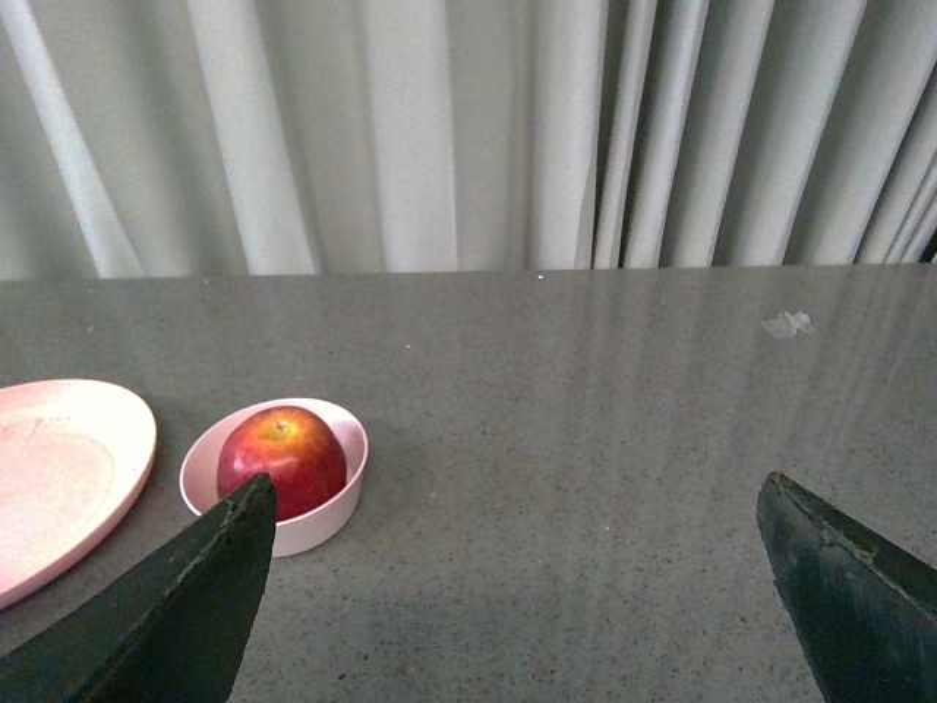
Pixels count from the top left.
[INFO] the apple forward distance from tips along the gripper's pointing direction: 20.0 cm
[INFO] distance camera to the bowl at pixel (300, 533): 35.3 cm
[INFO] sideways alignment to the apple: left by 11.9 cm
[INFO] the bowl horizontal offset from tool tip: left by 11.1 cm
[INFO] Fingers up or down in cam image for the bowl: down
